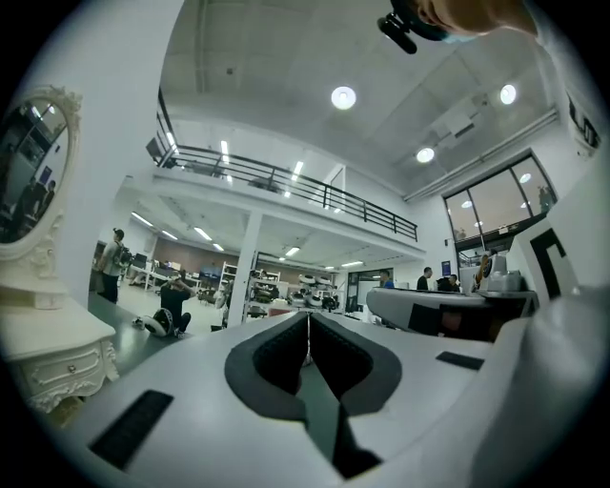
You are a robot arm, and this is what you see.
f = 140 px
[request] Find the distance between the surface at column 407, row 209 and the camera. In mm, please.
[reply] roughly 4881 mm
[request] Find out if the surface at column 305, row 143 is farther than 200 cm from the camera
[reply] yes
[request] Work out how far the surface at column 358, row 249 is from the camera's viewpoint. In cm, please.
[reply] roughly 400.9 cm
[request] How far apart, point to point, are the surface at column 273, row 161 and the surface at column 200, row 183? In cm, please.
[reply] roughly 288.3 cm
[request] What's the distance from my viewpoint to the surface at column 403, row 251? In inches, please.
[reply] roughly 151.6 in
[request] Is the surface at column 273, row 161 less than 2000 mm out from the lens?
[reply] no
